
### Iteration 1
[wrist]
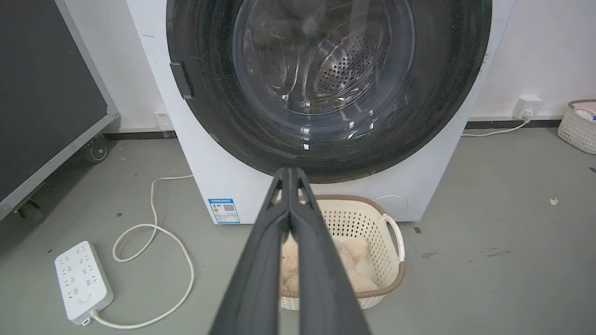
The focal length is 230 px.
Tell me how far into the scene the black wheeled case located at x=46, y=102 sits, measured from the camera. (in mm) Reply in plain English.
The camera is 740 millimeters from the black wheeled case located at x=46, y=102.
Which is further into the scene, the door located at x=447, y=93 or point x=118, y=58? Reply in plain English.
Point x=118, y=58 is more distant.

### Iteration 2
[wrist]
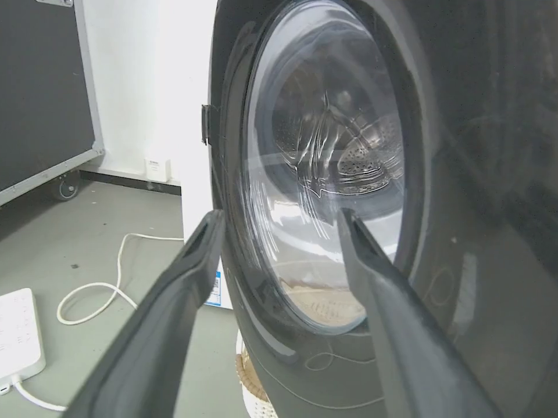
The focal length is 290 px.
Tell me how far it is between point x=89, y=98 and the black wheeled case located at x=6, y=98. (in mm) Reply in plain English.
Straight line: 315 millimeters.
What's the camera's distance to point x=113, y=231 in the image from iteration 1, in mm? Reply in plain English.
About 726 millimeters.
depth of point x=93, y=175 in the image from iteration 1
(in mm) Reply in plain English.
Around 967 millimeters.
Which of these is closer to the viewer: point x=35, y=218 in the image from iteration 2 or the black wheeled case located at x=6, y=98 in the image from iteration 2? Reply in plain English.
The black wheeled case located at x=6, y=98 in the image from iteration 2 sits closer.
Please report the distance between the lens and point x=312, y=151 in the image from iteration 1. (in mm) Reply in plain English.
467 millimeters from the camera.
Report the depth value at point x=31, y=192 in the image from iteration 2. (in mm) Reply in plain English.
Somewhere near 1147 millimeters.
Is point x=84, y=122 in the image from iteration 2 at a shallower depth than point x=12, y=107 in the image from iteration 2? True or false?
false
